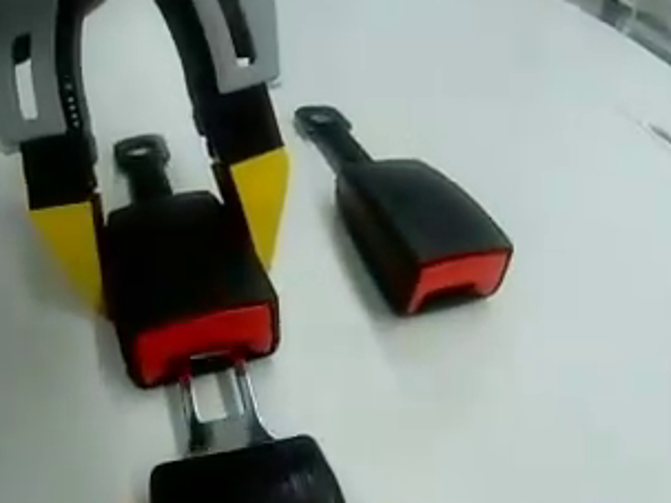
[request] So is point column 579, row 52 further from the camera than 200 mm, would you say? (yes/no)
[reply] yes
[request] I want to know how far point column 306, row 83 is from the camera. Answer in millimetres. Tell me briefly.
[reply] About 312 mm from the camera.
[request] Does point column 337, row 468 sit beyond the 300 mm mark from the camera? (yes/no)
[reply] no
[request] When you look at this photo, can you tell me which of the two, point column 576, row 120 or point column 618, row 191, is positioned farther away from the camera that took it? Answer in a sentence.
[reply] Point column 576, row 120 is more distant.
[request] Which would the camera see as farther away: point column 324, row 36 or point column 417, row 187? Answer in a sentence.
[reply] Point column 324, row 36 is farther.
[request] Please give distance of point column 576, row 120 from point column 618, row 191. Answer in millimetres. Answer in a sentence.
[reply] My estimate is 92 mm.
